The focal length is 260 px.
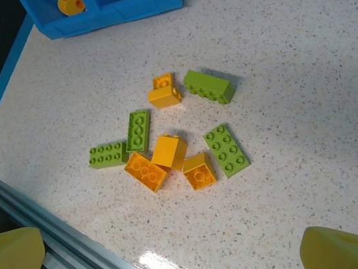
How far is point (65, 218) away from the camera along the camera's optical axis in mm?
421

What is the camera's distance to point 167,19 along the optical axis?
451mm

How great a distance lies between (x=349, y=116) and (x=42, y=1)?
56.1 centimetres

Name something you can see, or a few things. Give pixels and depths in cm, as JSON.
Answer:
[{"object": "orange lego", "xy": [71, 0], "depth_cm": 52.9}]

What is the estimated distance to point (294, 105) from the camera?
32.1cm

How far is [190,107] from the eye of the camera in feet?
1.25

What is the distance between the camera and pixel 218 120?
0.36 meters

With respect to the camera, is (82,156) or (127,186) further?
(82,156)

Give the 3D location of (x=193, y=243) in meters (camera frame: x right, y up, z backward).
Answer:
(0.018, -0.136, -0.323)

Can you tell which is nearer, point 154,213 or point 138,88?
point 154,213

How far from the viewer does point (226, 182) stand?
328 mm

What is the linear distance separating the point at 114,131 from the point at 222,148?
0.19 m

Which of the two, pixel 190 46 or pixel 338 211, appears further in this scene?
pixel 190 46

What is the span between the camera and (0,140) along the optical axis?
1.858 feet

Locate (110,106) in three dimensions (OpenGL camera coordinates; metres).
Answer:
(-0.119, 0.049, -0.450)

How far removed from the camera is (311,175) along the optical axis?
29.1cm

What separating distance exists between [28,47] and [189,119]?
0.50m

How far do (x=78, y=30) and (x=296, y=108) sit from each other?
420mm
